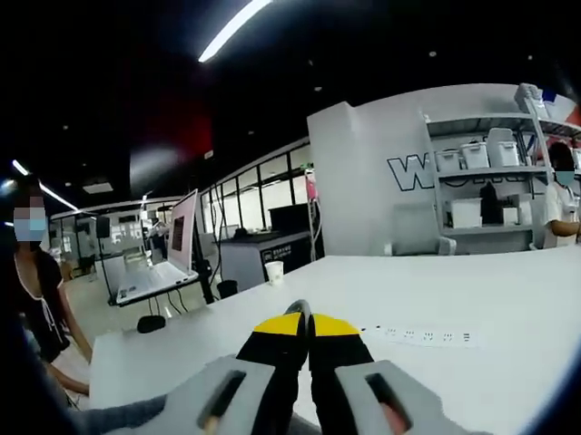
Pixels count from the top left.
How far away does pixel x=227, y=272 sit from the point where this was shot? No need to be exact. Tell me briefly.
In this image, the depth of pixel x=227, y=272 is roughly 2.6 m.

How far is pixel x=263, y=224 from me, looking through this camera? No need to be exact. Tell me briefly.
Pixel x=263, y=224 appears at a camera distance of 4.7 m.

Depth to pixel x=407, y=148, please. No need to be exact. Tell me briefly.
The distance from the camera to pixel x=407, y=148 is 2.1 m.

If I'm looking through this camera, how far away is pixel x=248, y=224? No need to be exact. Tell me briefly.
Pixel x=248, y=224 is at a depth of 5.0 m.

